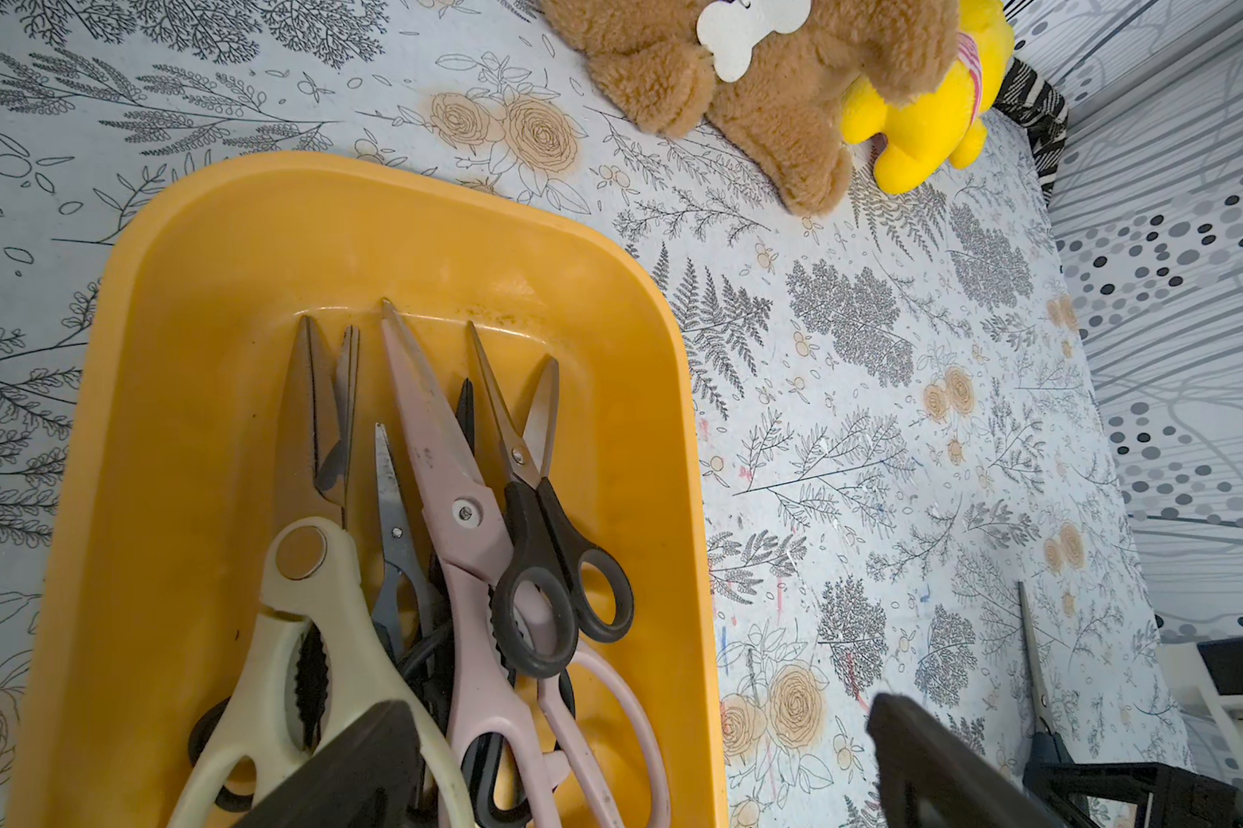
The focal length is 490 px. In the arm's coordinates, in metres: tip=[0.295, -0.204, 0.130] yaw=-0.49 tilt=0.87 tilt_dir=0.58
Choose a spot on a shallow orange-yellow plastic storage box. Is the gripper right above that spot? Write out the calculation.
Shallow orange-yellow plastic storage box: at (271, 238)
Going straight down, the gripper lands at: (519, 666)
Gap right in the picture: about -0.085 m
Gap up in the picture: about 0.120 m
Picture right, in the arm's axes = (cos(yaw), sin(yaw)) = (cos(-0.49), sin(-0.49)) = (0.882, -0.471)
Picture up, in the arm's axes = (-sin(yaw), cos(yaw)) = (0.471, 0.882)
Move = gap right * picture right + gap up * picture up = -0.085 * (0.882, -0.471) + 0.120 * (0.471, 0.882) = (-0.018, 0.146) m
New position = tip + move = (0.295, -0.204) + (-0.018, 0.146) = (0.277, -0.058) m
Distance to move = sqrt((-0.018)^2 + 0.146^2) = 0.147 m
Lined up (within 0.02 m)? 0.147 >= 0.02, so no
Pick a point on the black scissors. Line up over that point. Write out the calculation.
Black scissors: at (554, 551)
Going straight down, the gripper lands at: (519, 666)
Gap right in the picture: about 0.015 m
Gap up in the picture: about 0.035 m
Picture right, in the arm's axes = (cos(yaw), sin(yaw)) = (cos(-0.49), sin(-0.49)) = (0.882, -0.471)
Picture up, in the arm's axes = (-sin(yaw), cos(yaw)) = (0.471, 0.882)
Move = gap right * picture right + gap up * picture up = 0.015 * (0.882, -0.471) + 0.035 * (0.471, 0.882) = (0.030, 0.024) m
New position = tip + move = (0.295, -0.204) + (0.030, 0.024) = (0.325, -0.180) m
Distance to move = sqrt(0.030^2 + 0.024^2) = 0.038 m
Lined up to begin with (within 0.02 m)? 0.038 >= 0.02, so no
